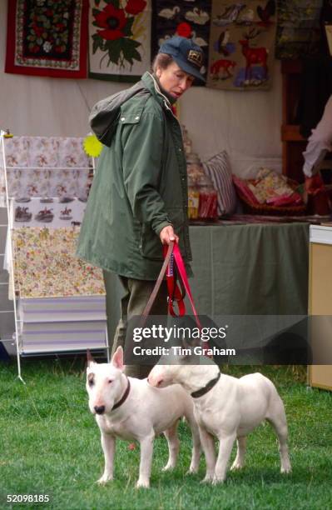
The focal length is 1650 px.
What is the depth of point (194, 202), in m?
11.906
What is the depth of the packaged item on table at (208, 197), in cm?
1202.3
